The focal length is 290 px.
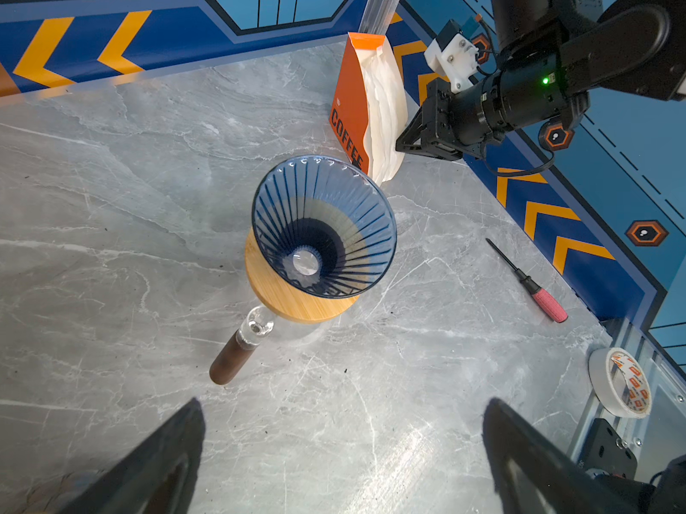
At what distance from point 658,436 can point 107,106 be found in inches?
34.94

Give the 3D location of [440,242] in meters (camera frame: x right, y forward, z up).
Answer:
(0.151, 0.445, 0.022)

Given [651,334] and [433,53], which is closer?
[433,53]

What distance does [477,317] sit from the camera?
416 millimetres

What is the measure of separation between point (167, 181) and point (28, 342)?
188mm

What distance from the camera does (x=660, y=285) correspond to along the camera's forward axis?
467mm

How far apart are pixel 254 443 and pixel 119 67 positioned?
0.476 metres

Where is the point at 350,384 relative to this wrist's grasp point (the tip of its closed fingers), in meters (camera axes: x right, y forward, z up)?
(0.009, 0.229, -0.084)

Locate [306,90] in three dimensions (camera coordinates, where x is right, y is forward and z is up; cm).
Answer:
(-6.1, 47.5, 26.0)

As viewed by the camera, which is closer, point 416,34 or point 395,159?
point 395,159

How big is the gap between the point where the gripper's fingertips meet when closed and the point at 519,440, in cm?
5.1

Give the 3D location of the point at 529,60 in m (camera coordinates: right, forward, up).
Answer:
(0.168, 0.254, 0.166)

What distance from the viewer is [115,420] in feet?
0.825

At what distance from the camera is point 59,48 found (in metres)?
0.337

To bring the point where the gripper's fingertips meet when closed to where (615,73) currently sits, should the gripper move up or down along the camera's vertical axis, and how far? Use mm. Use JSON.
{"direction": "up", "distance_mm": 174}

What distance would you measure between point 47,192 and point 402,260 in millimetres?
408

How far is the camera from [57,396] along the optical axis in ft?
0.804

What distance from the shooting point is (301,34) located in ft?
1.763

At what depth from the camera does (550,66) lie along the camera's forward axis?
0.239 metres

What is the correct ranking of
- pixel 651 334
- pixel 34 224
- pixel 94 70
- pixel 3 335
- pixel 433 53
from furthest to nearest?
pixel 651 334 → pixel 94 70 → pixel 433 53 → pixel 34 224 → pixel 3 335

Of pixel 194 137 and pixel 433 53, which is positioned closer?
pixel 433 53

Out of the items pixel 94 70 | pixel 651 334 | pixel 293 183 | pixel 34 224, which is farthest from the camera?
pixel 651 334

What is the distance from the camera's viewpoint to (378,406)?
325 millimetres

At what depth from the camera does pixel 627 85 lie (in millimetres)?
203

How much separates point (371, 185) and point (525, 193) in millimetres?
490

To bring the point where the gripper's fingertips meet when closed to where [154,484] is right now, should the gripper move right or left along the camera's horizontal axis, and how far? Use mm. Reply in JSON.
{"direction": "left", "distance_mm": 45}

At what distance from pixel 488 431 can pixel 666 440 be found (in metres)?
0.607
